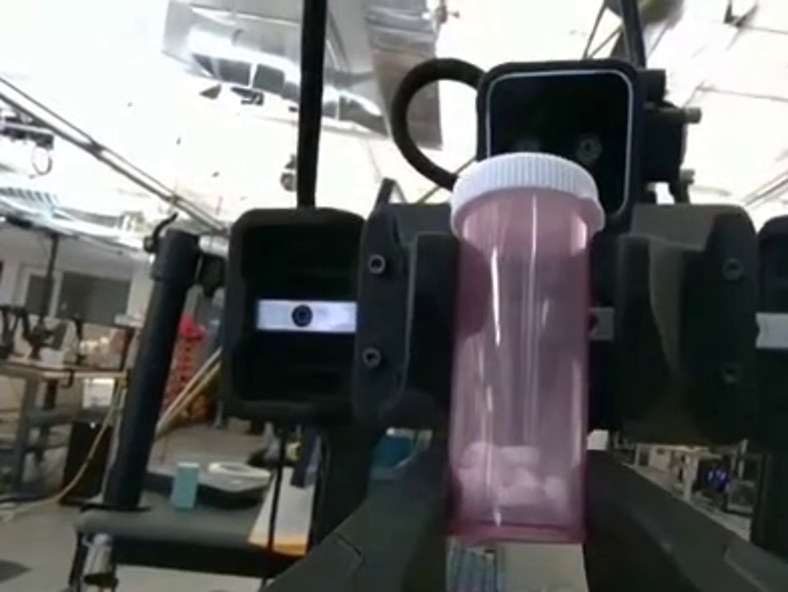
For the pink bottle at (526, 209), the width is 20 millimetres.
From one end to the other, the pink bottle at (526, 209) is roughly 60 millimetres.
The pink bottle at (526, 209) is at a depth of 103 millimetres.
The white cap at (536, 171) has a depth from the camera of 103 millimetres.
